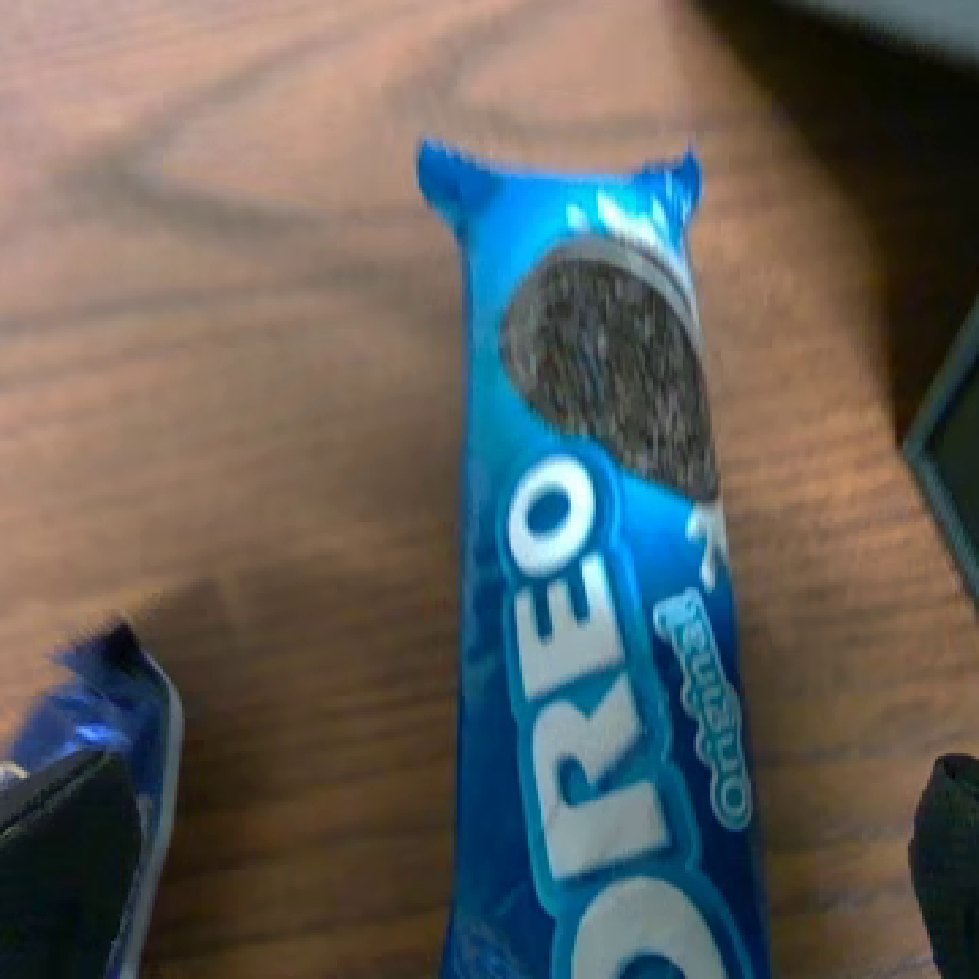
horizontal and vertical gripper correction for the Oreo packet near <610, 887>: Right 1 centimeter and down 2 centimeters.
